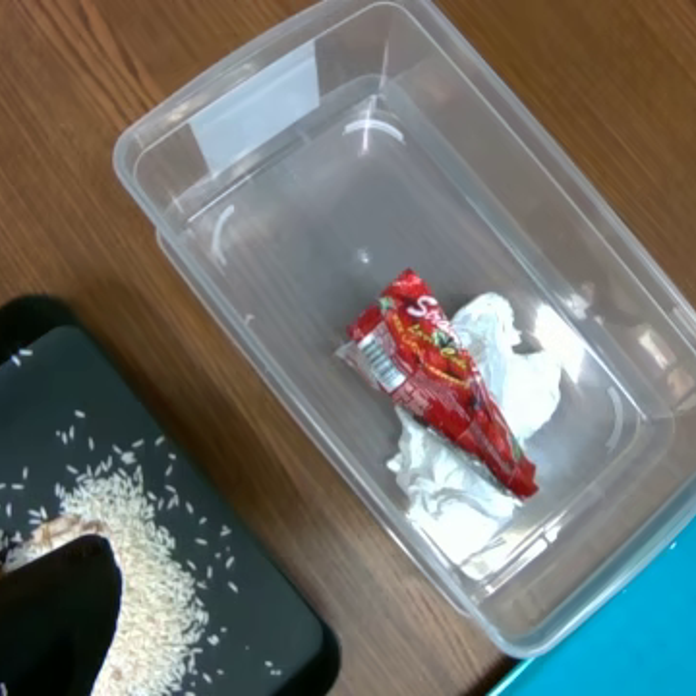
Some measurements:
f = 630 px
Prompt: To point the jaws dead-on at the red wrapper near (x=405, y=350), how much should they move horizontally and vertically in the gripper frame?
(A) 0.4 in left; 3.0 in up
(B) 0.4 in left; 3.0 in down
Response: B

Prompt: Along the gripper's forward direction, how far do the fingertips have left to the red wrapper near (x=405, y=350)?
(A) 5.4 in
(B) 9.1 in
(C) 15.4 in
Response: B

